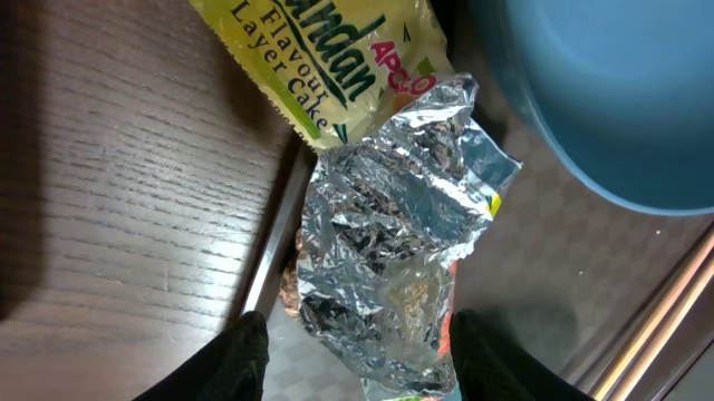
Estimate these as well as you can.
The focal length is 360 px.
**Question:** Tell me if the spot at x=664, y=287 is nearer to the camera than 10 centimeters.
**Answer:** no

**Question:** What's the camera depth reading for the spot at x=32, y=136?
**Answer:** 11.0 centimeters

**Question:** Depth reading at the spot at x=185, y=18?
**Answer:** 10.7 centimeters

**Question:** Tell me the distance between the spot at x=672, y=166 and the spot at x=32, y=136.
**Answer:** 21.8 centimeters

